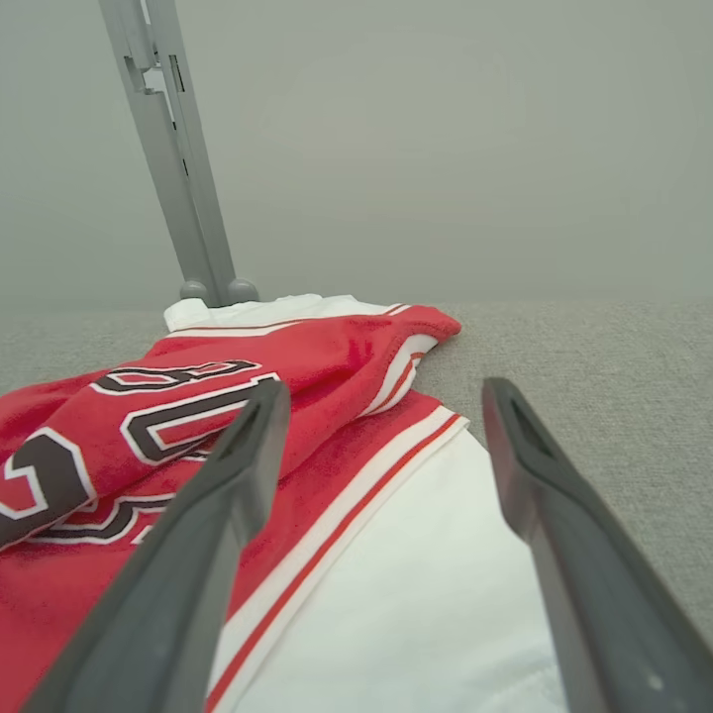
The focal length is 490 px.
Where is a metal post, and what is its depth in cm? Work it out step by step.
Location: (168, 150)
Opposite edges: (145, 158), (205, 142)
Span in pixels = sqrt((205 - 145)^2 + (158 - 142)^2) = 62 px
Real span: about 7.5 cm
Depth = focal length * real span / span in pixels = 490 * 7.5 / 62 = 59.3 cm
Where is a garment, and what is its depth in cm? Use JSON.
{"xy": [348, 556], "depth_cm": 17.6}
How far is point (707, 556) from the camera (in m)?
0.175
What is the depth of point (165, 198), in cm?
59.9
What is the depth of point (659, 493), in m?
0.198
